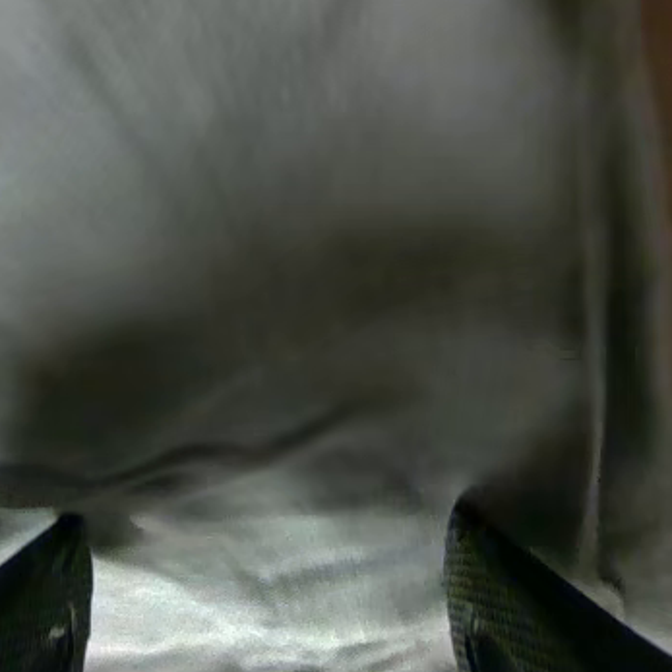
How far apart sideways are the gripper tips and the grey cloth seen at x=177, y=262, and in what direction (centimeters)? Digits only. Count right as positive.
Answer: -1.3
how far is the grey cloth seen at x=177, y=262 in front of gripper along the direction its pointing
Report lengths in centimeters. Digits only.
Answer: 2.2
